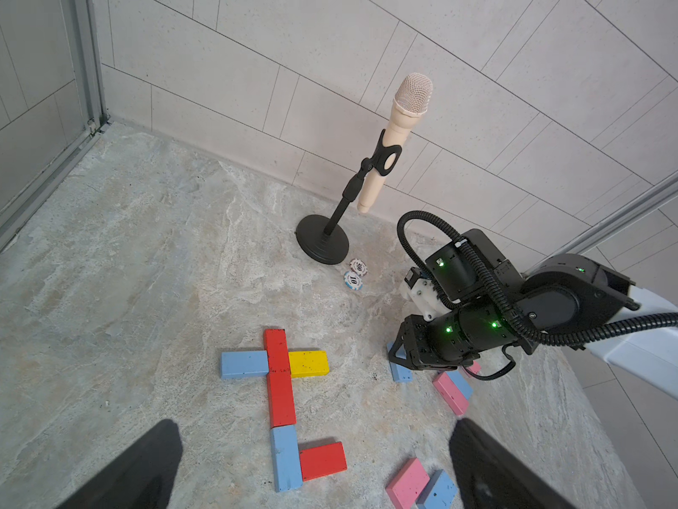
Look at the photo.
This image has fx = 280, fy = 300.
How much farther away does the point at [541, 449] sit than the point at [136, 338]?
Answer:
7.6 inches.
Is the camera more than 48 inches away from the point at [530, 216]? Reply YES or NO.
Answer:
NO.
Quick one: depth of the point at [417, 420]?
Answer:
17.3 inches.
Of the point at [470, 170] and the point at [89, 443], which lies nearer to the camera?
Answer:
The point at [89, 443].
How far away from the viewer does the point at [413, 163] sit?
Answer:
26.2 inches.
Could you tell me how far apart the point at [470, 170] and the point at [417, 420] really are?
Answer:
20.5 inches.
